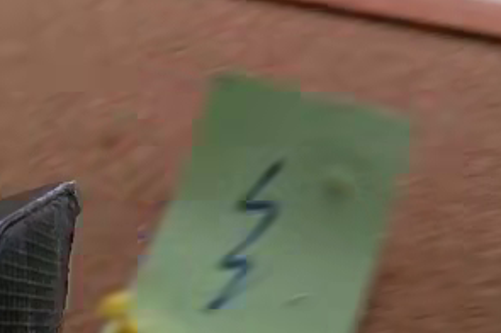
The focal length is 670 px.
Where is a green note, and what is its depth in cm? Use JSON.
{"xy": [255, 270], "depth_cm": 15.4}
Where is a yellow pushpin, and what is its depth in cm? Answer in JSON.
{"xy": [116, 308], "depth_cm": 14.8}
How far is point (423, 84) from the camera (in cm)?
19.9
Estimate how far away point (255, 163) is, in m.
0.157
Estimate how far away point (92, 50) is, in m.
0.216
